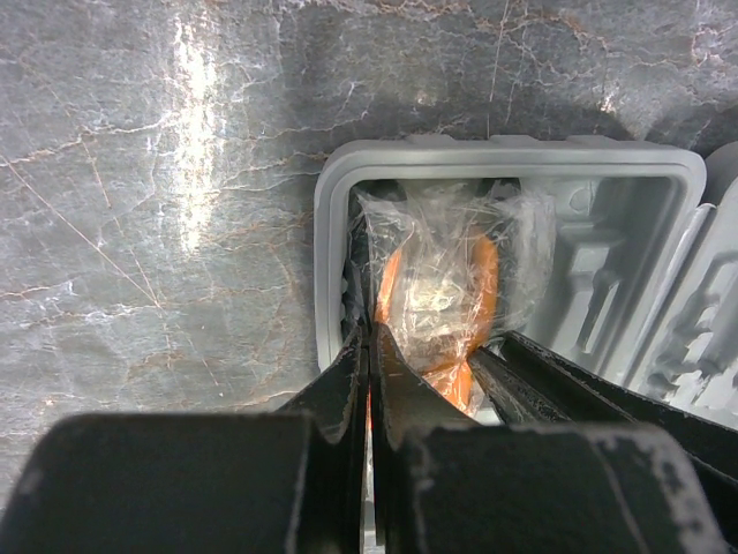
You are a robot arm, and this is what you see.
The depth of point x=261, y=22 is 118 mm.
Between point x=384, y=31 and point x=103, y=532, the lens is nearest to point x=103, y=532.
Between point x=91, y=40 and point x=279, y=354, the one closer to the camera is point x=91, y=40.
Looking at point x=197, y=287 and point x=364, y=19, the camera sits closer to point x=364, y=19.
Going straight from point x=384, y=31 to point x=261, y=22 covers 33 mm.
